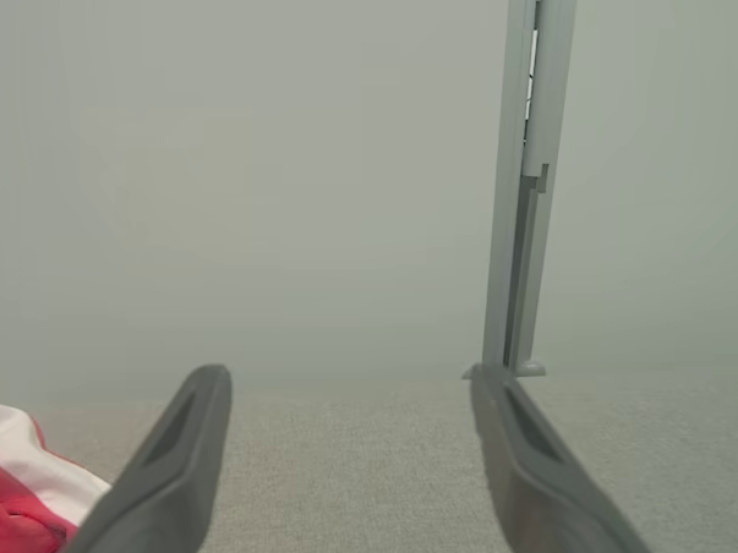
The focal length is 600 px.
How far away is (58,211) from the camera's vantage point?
2.213 feet

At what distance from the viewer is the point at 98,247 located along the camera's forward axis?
69.2 cm

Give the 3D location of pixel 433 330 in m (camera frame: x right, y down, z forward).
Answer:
(0.085, 0.071, 0.769)

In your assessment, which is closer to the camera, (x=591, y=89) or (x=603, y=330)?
(x=591, y=89)

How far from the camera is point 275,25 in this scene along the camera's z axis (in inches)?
25.60

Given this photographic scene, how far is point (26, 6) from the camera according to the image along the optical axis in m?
0.614

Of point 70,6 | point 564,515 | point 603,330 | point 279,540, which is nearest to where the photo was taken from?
point 564,515

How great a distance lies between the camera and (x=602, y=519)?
70 millimetres

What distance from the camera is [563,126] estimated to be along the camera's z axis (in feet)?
2.348

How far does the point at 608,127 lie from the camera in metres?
0.719

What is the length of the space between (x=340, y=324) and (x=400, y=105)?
0.267 m

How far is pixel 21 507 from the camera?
236 millimetres

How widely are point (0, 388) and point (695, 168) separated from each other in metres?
0.897

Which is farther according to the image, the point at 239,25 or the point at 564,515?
the point at 239,25

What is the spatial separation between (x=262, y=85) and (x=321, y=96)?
6.4 cm

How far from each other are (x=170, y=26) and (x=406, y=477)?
0.527m

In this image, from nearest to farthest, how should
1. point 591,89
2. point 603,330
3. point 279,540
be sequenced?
point 279,540
point 591,89
point 603,330

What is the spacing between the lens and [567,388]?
1.539 ft

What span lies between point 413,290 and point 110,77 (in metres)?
0.411

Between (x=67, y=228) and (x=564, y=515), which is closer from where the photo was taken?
(x=564, y=515)

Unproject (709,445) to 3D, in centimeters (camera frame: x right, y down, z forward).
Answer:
(22.1, 11.0, 37.7)

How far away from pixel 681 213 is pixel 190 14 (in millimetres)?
614

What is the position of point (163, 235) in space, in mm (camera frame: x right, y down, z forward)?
(-236, -47, 697)
